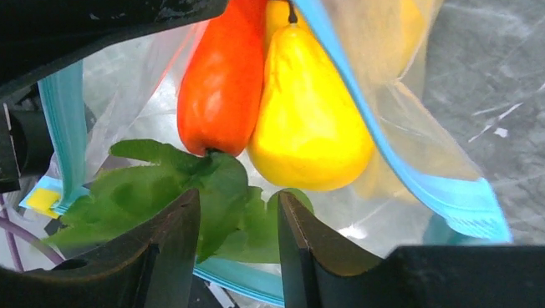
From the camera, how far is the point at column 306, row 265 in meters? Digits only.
0.076

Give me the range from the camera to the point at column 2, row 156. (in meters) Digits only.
0.249

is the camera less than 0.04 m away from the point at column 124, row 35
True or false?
false

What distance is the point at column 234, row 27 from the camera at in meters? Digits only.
0.177

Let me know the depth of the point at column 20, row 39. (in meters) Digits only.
0.065

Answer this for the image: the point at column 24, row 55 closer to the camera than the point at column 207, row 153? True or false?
true

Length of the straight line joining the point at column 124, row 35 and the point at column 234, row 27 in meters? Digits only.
0.108

